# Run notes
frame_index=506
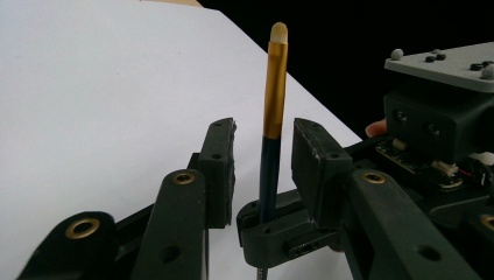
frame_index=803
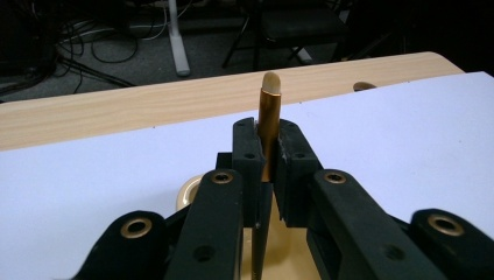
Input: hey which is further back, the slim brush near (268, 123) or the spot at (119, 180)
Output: The spot at (119, 180)
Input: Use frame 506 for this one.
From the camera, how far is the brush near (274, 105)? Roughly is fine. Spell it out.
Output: Eighty-five millimetres
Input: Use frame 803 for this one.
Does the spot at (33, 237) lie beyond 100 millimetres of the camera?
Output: Yep
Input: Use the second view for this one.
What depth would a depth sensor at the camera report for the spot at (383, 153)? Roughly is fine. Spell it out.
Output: Three hundred fourteen millimetres
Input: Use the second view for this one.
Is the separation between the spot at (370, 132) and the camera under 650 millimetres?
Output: Yep
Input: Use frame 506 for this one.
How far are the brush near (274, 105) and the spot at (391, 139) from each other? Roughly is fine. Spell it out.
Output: One hundred ten millimetres
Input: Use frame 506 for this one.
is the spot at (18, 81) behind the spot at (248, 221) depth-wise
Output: Yep
